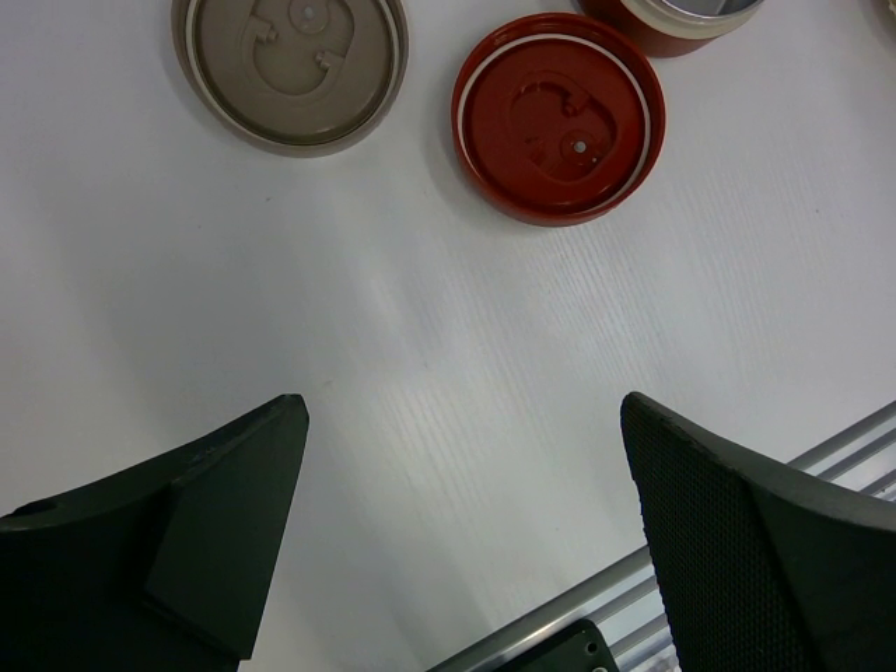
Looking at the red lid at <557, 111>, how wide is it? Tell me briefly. 4.5 inches, roughly.
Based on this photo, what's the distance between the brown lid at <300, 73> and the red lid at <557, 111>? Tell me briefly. It's about 5.6 inches.
